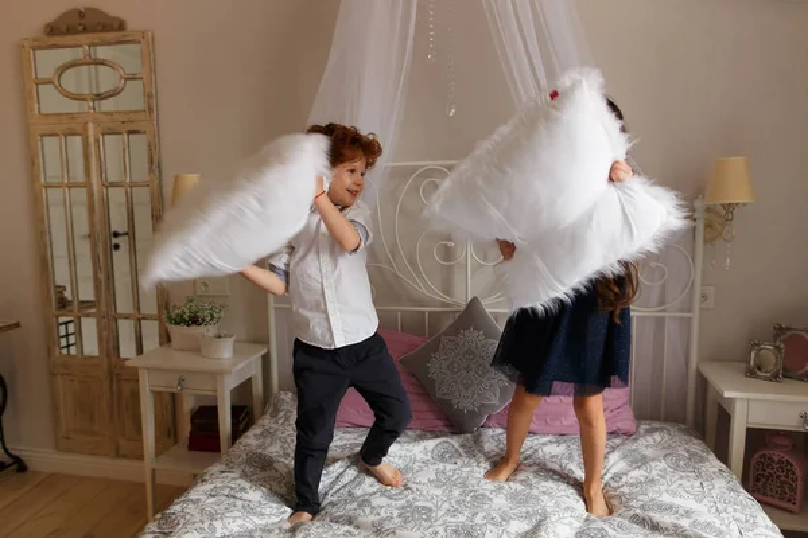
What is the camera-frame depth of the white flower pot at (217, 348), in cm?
236.7
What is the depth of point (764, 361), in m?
2.068
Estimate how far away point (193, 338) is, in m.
2.471
